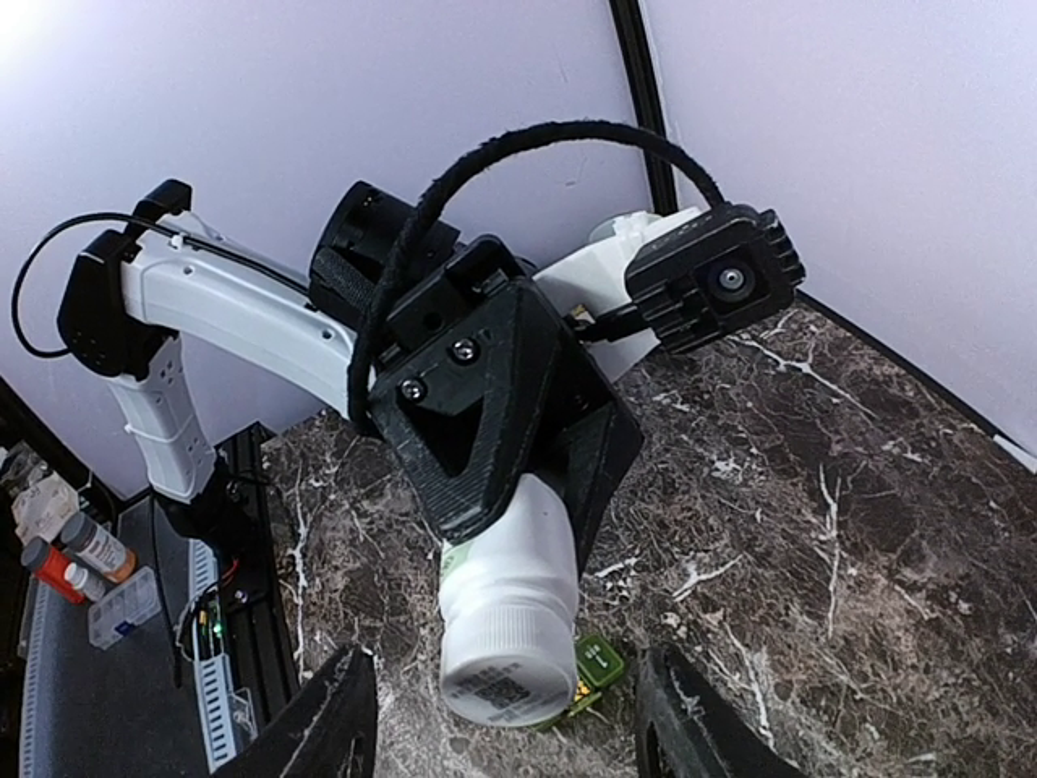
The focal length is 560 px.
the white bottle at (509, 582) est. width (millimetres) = 28
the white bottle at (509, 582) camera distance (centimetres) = 10.1
